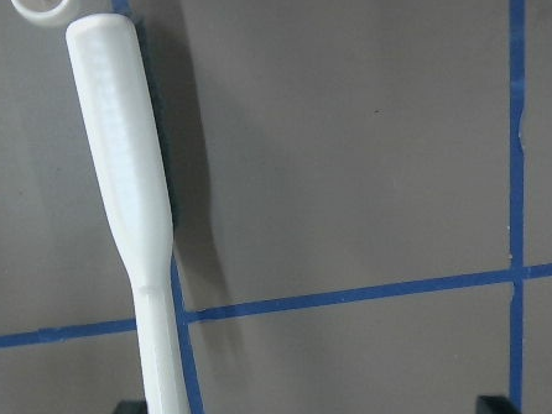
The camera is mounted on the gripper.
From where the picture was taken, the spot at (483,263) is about 41 centimetres away.
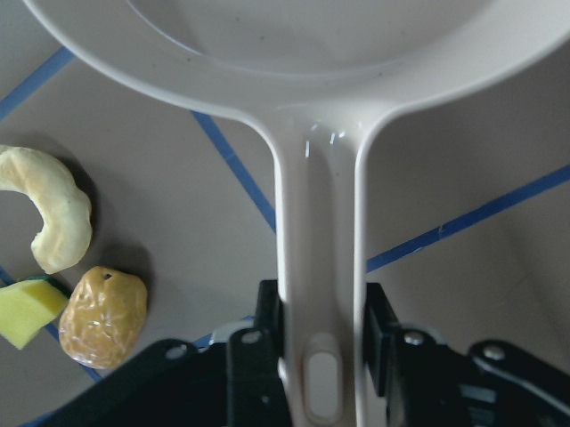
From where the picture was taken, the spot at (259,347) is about 10 centimetres away.
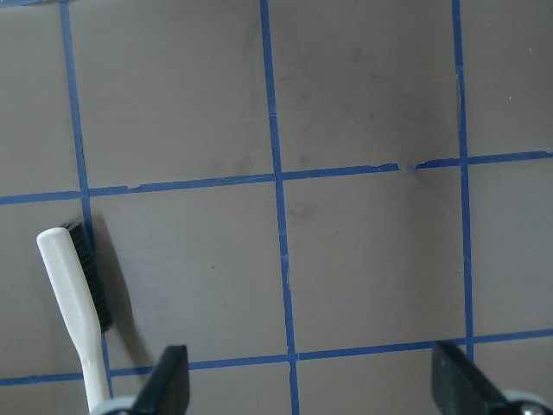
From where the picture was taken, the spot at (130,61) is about 49 centimetres away.
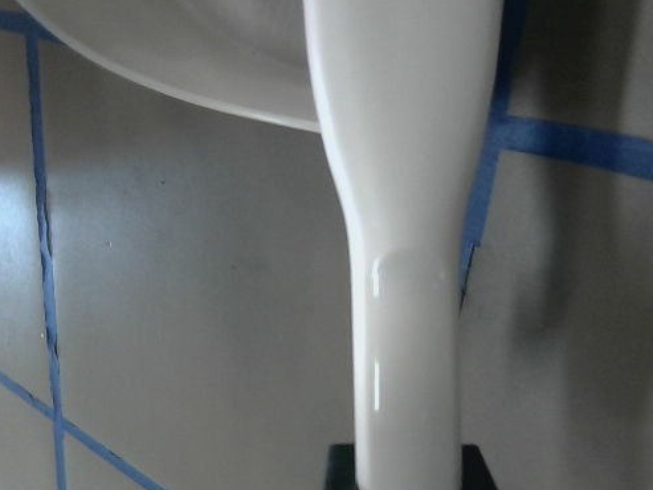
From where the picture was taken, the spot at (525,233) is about 19 centimetres away.
